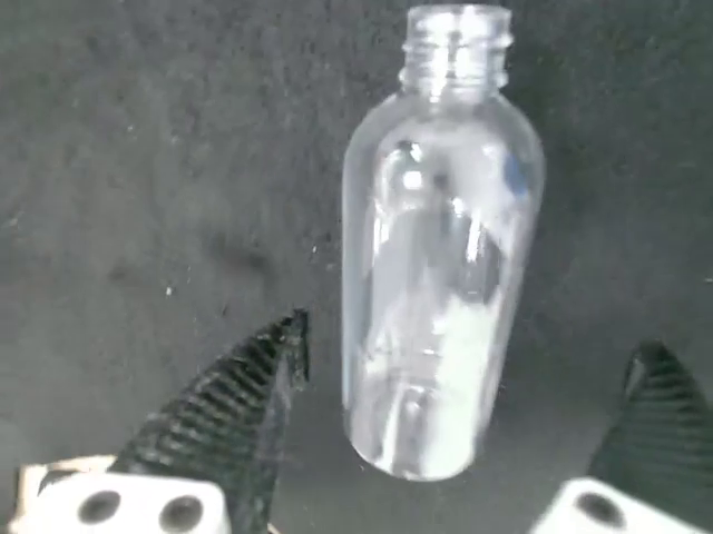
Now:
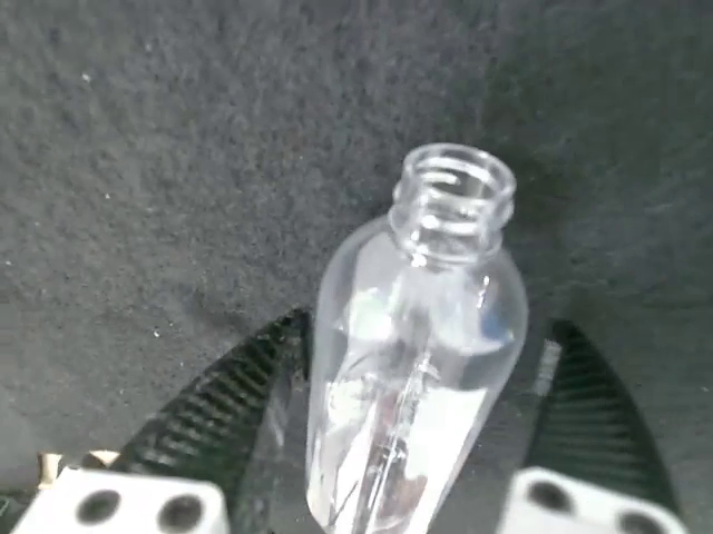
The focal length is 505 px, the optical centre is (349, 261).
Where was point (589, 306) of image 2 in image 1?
[598, 194]
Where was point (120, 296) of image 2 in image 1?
[136, 249]
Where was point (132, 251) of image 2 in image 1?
[152, 193]
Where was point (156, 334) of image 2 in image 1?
[169, 291]
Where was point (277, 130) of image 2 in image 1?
[306, 37]
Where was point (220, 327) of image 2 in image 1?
[242, 271]
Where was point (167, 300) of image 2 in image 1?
[185, 248]
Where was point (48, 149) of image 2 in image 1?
[74, 84]
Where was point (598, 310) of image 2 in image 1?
[606, 198]
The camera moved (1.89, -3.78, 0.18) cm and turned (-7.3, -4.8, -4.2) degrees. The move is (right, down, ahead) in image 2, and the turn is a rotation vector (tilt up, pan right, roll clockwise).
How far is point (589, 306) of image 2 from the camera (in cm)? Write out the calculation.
Match in image 1: (598, 194)
Lens distortion: small
Corrected for the turn = (598, 194) rotated by (7.3, 4.8, 4.2) degrees = (667, 144)
Parallax in y = 144 - 306 = -162 px
Pixels from centre = 144 - 261 = -117 px
Depth = (focal length · move down - pixels from centre · move ahead) / parallax = (505 · (-3.78) - (-117) · 0.18) / (-162) = (-1908.9 - (-21.06)) / (-162) = -1887.84 / (-162) = 11.7 cm
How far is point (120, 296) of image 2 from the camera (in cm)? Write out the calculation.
Match in image 1: (136, 249)
Lens distortion: small
Corrected for the turn = (136, 249) rotated by (7.3, 4.8, 4.2) degrees = (186, 172)
Parallax in y = 172 - 296 = -124 px
Pixels from centre = 172 - 261 = -89 px
Depth = (focal length · move down - pixels from centre · move ahead) / parallax = (505 · (-3.78) - (-89) · 0.18) / (-124) = (-1908.9 - (-16.02)) / (-124) = -1892.88 / (-124) = 15.3 cm
